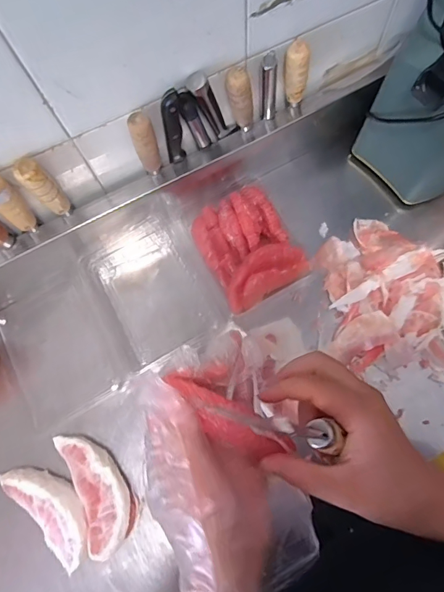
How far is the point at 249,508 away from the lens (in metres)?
0.264

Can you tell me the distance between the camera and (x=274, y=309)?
1.773 ft

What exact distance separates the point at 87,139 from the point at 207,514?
0.353 metres

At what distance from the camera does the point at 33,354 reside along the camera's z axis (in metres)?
0.548

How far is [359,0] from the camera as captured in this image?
1.400ft

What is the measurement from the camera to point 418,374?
1.667ft

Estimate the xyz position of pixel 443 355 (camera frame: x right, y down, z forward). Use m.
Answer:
(0.276, 0.073, 0.509)

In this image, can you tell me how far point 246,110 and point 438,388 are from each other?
405 millimetres

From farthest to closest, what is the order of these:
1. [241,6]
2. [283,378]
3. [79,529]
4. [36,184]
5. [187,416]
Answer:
[79,529] > [36,184] > [241,6] > [283,378] > [187,416]

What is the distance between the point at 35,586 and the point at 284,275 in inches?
16.96

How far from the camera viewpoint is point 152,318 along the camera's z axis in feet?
1.792

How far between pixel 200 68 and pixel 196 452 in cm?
34.6

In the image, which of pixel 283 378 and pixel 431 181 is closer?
pixel 283 378

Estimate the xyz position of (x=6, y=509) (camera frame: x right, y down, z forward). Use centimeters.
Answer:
(-23.7, 23.4, 49.2)

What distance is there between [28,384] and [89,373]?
0.079m

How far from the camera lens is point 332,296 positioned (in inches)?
20.77

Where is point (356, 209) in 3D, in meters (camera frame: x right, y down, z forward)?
(0.224, -0.145, 0.668)

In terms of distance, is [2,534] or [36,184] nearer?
[36,184]

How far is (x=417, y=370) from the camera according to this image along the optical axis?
1.672ft

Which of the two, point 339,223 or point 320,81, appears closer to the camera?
point 320,81

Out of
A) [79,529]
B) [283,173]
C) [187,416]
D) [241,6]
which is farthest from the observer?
[283,173]

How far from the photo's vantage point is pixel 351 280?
522 mm

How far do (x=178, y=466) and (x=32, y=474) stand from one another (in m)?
0.315
